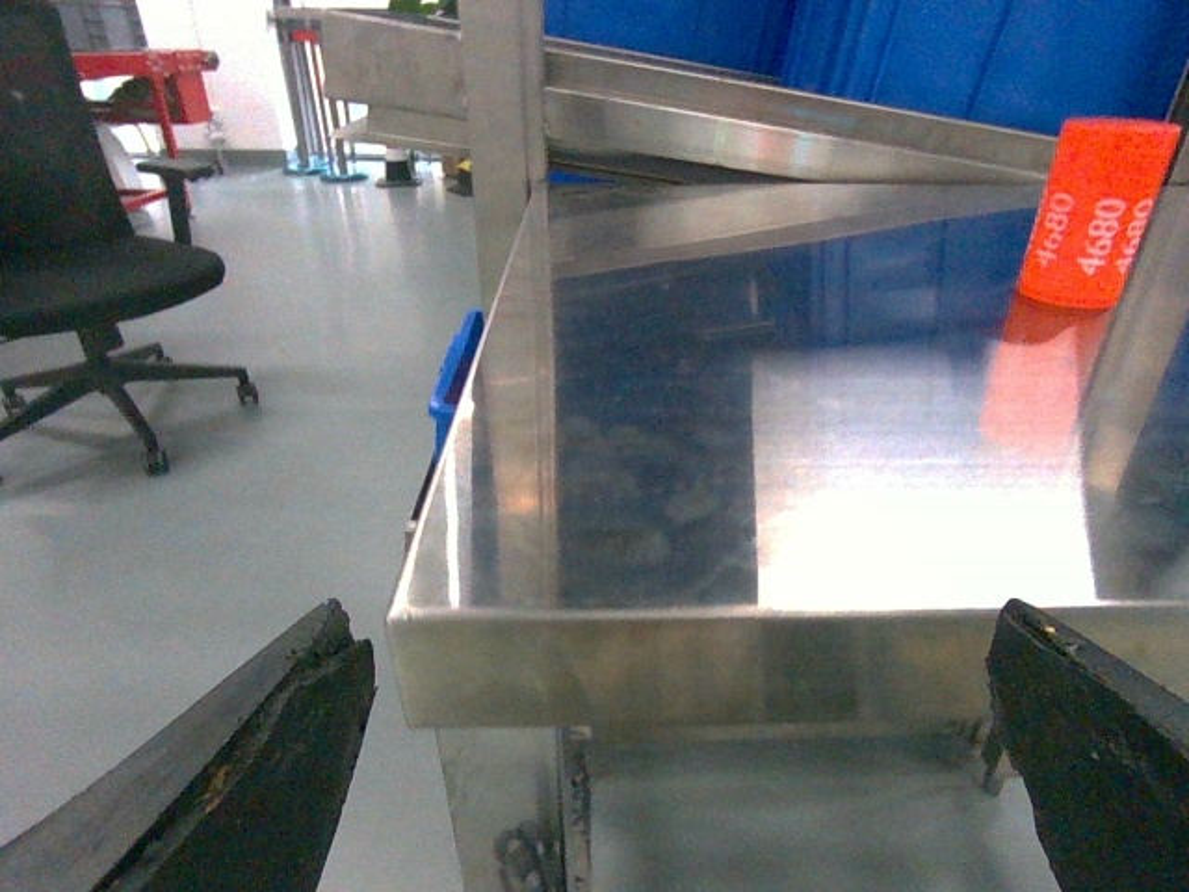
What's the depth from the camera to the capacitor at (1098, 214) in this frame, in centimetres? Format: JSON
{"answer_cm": 36.7}
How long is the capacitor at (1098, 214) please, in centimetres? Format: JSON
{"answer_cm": 9.3}
